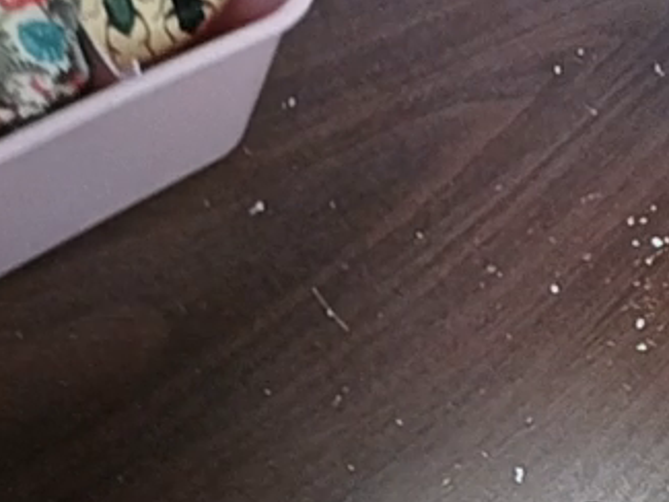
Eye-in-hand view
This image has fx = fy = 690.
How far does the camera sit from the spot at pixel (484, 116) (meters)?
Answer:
Somewhere near 0.284 m.
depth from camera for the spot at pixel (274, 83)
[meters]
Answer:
About 0.266 m from the camera.
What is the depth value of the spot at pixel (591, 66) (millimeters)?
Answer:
I'd estimate 312 mm.
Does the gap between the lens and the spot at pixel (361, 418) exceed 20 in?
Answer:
no
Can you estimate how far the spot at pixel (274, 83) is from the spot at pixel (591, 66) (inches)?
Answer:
I'd say 6.2 in.
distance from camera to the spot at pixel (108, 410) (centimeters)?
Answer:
20.6 cm or so.
